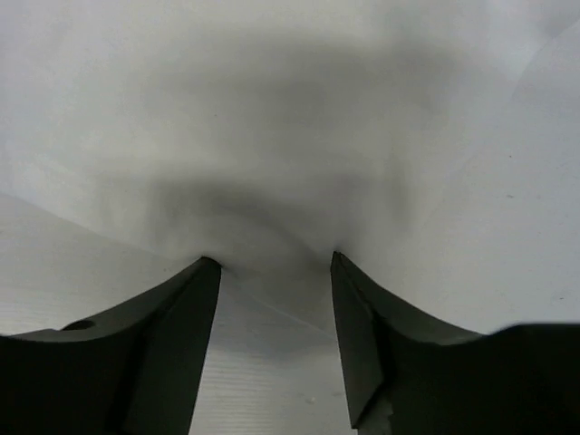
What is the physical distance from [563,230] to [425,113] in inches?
3.31

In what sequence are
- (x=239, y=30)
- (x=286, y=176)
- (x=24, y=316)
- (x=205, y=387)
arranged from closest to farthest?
1. (x=239, y=30)
2. (x=286, y=176)
3. (x=24, y=316)
4. (x=205, y=387)

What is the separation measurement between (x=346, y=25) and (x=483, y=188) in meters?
0.080

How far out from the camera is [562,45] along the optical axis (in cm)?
11.4

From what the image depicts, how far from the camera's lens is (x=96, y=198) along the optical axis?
0.429 ft

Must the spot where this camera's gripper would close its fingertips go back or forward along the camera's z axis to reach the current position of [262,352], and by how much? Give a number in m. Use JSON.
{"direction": "forward", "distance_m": 0.025}

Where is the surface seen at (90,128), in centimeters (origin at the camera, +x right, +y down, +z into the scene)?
(-6.7, -3.2, 11.9)

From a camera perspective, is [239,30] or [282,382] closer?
[239,30]

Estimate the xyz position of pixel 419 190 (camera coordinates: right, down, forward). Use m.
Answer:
(0.049, -0.012, 0.136)

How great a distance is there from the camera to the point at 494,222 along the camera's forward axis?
14.4 centimetres

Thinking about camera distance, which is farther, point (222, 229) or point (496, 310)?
point (496, 310)

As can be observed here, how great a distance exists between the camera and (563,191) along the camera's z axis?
0.457 ft

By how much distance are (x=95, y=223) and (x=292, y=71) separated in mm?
93

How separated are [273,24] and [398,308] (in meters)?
0.090

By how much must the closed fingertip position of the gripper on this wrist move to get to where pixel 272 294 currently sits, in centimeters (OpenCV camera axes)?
(-0.2, 1.5, 0.7)

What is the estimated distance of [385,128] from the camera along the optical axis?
124mm

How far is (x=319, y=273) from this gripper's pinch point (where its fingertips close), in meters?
0.020

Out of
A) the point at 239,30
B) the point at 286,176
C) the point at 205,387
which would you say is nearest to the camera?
the point at 239,30

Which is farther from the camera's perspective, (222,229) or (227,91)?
(222,229)

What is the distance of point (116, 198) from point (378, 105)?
10.0 cm

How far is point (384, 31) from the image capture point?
0.109m

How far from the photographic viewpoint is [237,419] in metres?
0.198

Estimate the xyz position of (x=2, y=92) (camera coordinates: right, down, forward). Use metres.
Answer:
(-0.092, -0.041, 0.112)

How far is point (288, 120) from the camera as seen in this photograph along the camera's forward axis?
12.1 cm

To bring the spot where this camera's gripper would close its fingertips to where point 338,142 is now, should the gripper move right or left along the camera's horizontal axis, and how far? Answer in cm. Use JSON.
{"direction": "right", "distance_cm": 2.3}

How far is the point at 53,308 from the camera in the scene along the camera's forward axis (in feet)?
0.507

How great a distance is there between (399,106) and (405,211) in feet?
0.135
